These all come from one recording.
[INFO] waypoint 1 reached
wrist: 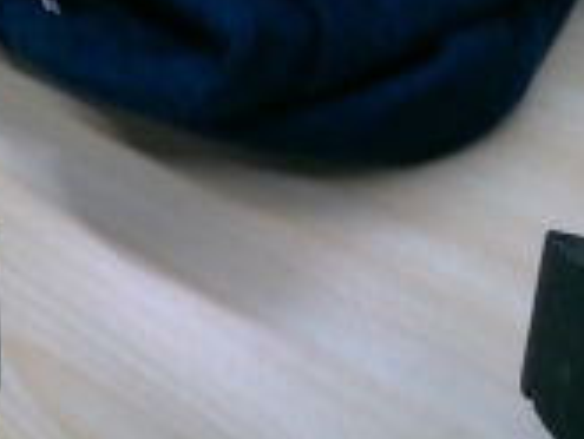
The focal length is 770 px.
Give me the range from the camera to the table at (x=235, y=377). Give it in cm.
About 15.9 centimetres.
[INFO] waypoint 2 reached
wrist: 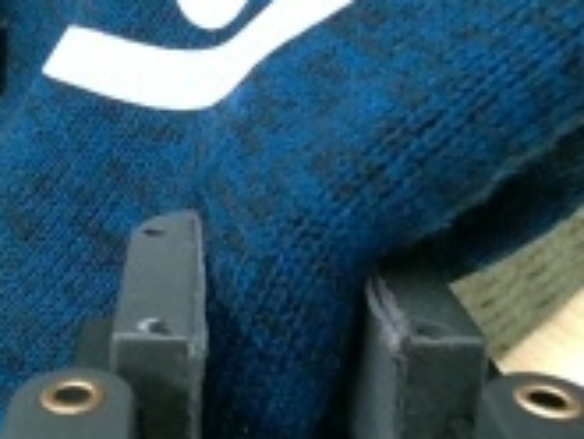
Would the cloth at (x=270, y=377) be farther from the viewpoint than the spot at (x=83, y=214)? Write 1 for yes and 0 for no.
0
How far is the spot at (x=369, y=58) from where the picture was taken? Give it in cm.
About 8.3 centimetres.
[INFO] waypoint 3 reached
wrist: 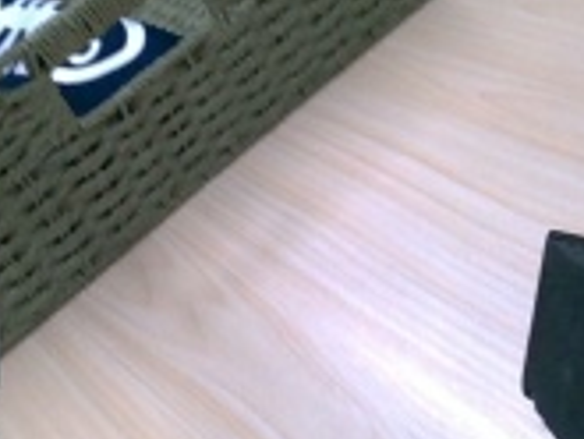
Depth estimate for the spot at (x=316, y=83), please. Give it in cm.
About 41.2 centimetres.
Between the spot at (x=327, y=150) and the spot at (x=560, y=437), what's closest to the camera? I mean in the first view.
The spot at (x=560, y=437).
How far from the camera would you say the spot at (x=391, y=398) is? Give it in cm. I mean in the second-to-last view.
About 7.4 centimetres.
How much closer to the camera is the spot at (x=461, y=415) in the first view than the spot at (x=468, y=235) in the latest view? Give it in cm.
17.9 centimetres.
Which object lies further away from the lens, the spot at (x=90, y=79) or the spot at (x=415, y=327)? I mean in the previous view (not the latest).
The spot at (x=90, y=79).
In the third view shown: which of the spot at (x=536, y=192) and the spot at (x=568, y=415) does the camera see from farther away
The spot at (x=536, y=192).
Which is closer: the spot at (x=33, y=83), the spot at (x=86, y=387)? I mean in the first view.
The spot at (x=86, y=387).
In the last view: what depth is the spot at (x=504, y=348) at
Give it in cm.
About 29.4 centimetres.
